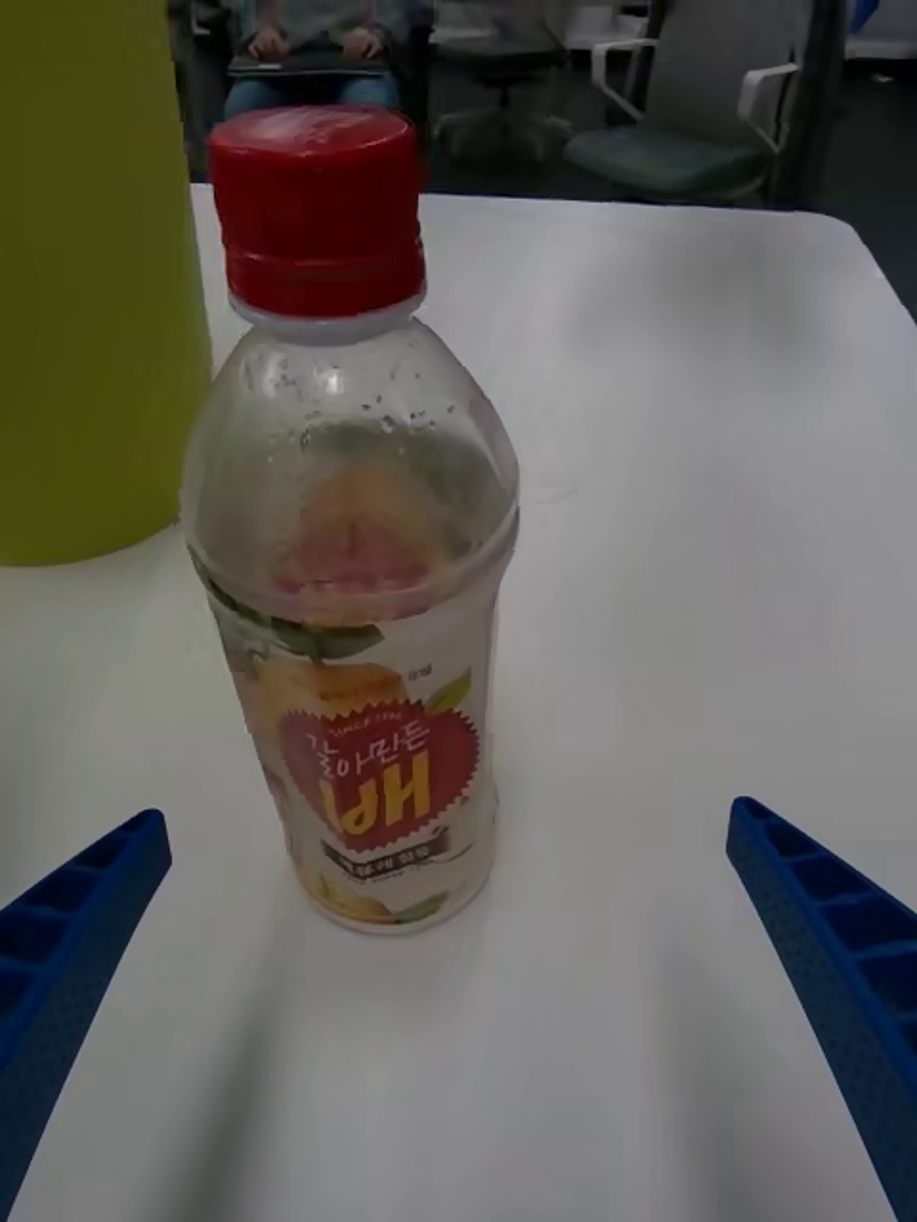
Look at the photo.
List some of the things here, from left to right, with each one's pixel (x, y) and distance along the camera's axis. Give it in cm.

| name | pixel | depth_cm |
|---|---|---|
| green cylindrical container | [106, 354] | 29.8 |
| plastic bottle | [350, 499] | 12.7 |
| gray office chair | [524, 46] | 351.7 |
| gray office chair | [713, 125] | 226.4 |

